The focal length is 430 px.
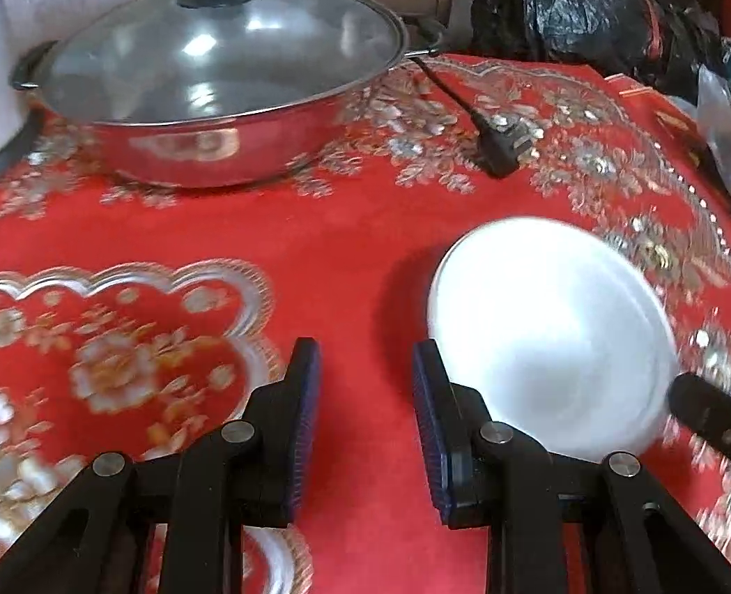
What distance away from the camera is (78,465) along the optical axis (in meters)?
0.158

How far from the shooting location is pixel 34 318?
193 millimetres

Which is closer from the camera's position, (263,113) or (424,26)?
(263,113)

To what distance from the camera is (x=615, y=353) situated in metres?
0.206

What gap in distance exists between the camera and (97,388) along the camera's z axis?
0.181m

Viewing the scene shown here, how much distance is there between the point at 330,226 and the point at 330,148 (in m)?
0.078

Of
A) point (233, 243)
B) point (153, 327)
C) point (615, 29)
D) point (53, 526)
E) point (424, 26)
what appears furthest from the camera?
point (615, 29)

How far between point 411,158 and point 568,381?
0.190 m

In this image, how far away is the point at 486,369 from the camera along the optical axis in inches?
8.02

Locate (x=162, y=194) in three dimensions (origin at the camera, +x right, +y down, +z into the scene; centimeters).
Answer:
(-13.5, -6.5, 25.7)

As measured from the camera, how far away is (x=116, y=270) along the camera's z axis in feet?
0.722

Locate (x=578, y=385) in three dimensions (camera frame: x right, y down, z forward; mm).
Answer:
(115, 50, 210)

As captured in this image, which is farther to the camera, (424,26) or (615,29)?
(615,29)

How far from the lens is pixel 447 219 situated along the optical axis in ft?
0.892

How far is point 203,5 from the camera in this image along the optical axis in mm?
218

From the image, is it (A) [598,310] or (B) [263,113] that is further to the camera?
(A) [598,310]

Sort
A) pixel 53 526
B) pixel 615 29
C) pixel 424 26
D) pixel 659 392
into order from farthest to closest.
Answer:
pixel 615 29 > pixel 424 26 > pixel 659 392 > pixel 53 526

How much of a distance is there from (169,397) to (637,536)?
0.191 m

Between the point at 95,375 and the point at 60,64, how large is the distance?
223 millimetres

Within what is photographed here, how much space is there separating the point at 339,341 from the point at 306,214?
3.52 inches

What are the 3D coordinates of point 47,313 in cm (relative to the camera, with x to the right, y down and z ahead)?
(-18.1, 1.5, 19.7)

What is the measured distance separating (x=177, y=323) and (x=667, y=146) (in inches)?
20.12

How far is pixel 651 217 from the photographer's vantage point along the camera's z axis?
0.302m
